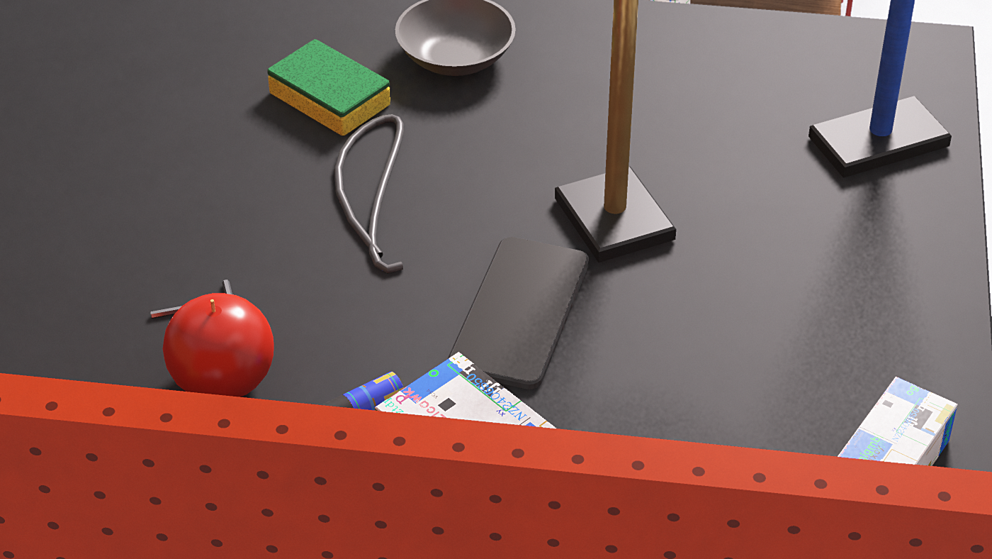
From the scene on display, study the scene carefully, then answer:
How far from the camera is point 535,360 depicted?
1447mm

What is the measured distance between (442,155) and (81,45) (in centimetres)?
34.7

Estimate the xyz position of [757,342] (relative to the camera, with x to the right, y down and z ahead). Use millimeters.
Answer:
(191, 47, 1470)

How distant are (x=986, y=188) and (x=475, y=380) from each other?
171.6 cm

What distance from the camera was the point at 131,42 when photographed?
1734mm

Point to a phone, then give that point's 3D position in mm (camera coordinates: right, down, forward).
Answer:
(521, 311), at (19, 23, 1483)

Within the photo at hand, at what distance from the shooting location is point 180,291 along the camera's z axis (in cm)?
151.1

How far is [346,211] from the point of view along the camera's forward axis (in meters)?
1.567

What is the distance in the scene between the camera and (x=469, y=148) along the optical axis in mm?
1631

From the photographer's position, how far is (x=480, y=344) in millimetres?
1458

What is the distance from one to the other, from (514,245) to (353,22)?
0.328m

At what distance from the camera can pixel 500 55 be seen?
5.510ft

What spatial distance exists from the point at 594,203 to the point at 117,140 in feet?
1.304

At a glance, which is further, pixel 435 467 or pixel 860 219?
pixel 860 219

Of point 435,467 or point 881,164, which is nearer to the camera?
point 435,467

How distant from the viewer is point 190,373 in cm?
138.6

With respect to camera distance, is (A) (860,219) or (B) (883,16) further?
(B) (883,16)

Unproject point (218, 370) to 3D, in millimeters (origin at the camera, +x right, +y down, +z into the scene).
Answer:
(-191, 63, 1382)

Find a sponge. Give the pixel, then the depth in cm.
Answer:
[329,86], 164.7 cm
